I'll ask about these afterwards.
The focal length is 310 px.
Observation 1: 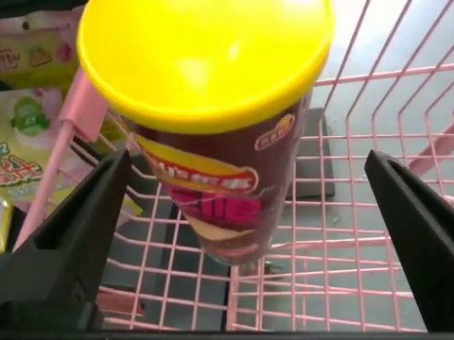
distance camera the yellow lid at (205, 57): ~74 millimetres
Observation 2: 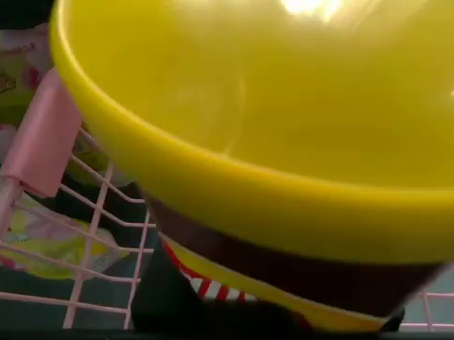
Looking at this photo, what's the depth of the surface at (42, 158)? ~162 millimetres
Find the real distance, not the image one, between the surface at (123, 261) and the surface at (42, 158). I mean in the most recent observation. ~213 millimetres
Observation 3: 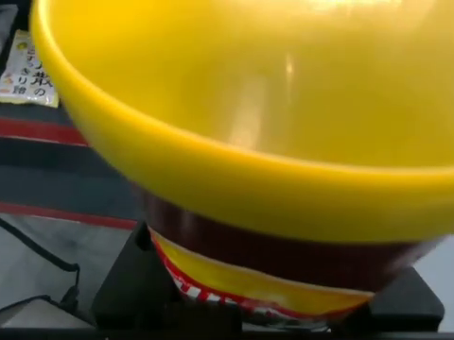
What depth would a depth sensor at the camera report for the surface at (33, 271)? ~966 millimetres
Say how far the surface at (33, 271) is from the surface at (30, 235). ~118 millimetres
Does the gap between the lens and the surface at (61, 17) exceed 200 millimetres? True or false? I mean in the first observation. true
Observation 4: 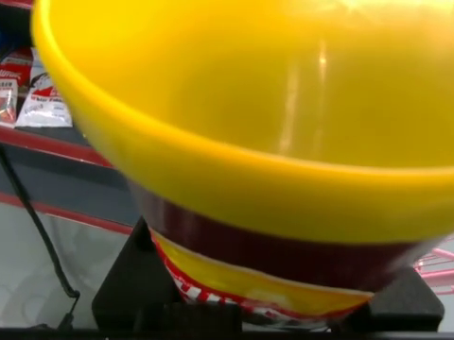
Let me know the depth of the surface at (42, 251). ~1089 millimetres
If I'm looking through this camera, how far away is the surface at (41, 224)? ~1101 millimetres
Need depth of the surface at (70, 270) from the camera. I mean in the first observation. ~76 millimetres
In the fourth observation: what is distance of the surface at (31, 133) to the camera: ~758 millimetres
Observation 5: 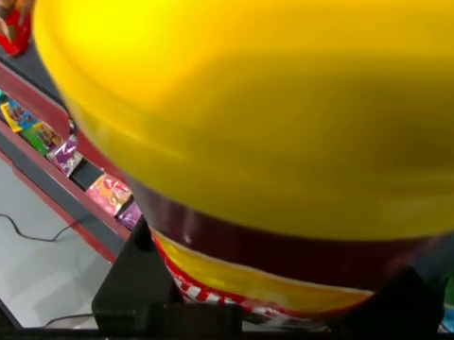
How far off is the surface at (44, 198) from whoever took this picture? ~1262 millimetres
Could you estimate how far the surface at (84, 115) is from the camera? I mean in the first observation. ~211 millimetres
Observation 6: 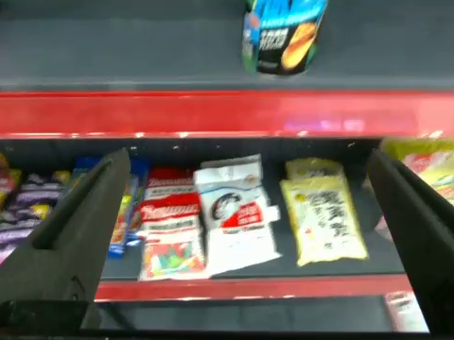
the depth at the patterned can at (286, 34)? ~243 millimetres
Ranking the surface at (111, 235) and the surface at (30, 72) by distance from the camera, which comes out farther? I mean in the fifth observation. the surface at (111, 235)
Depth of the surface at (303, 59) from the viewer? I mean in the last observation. ~259 millimetres
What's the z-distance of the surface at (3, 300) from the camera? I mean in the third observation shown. ~927 millimetres
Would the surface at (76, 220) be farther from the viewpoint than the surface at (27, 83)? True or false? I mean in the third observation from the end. true
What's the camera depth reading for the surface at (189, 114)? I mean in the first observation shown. ~70 millimetres
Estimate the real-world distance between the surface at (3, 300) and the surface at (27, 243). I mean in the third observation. ~174 millimetres
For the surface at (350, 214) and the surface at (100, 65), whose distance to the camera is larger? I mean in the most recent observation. the surface at (350, 214)
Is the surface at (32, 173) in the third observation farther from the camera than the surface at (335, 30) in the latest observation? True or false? true
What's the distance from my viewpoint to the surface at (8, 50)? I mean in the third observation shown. ~674 millimetres
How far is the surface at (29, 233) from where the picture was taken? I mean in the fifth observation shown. ~1238 millimetres
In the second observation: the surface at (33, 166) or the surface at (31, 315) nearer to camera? the surface at (33, 166)
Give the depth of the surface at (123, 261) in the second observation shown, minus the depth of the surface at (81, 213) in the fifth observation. -840 millimetres
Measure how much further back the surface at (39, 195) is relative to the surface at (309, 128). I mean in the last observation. ~406 millimetres
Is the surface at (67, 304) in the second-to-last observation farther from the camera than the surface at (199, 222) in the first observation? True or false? true
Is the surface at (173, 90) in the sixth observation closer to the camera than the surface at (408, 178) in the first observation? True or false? false
